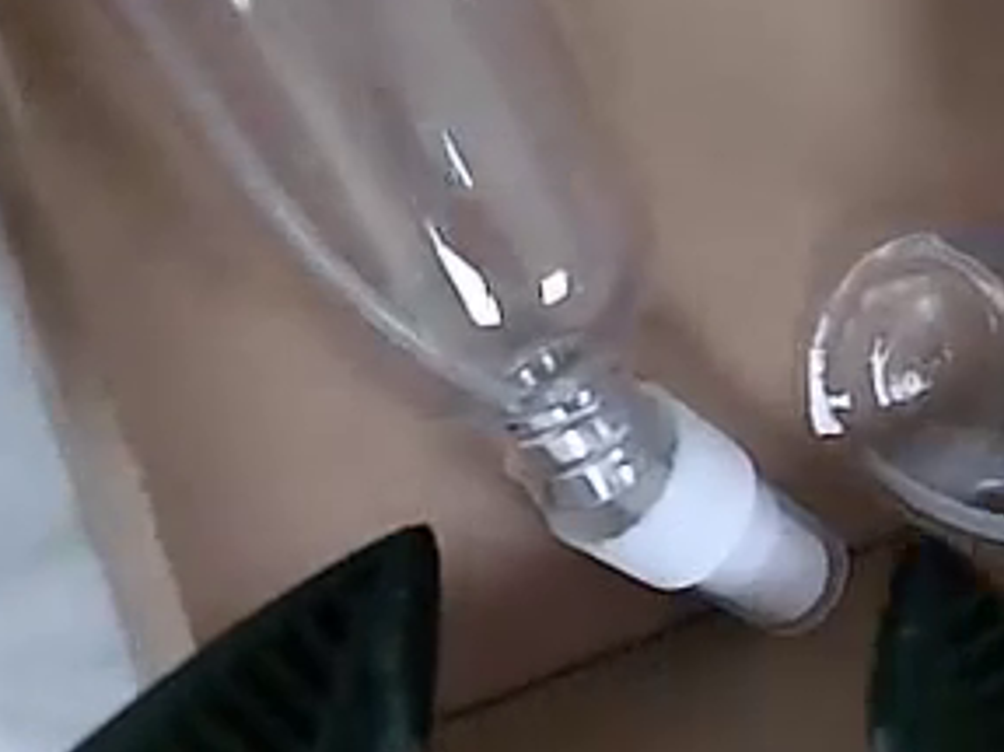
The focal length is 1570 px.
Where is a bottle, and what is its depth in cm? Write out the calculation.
Position in the image: (344, 22)
Edges: (261, 211), (546, 14)
Span in the image = sqrt((546 - 261)^2 + (211 - 14)^2) = 346 px
True span: about 4.7 cm
Depth = focal length * true span / span in the image = 1570 * 4.7 / 346 = 21.3 cm
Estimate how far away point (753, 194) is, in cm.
23.7
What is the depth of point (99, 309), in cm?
20.1
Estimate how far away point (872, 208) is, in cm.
24.6
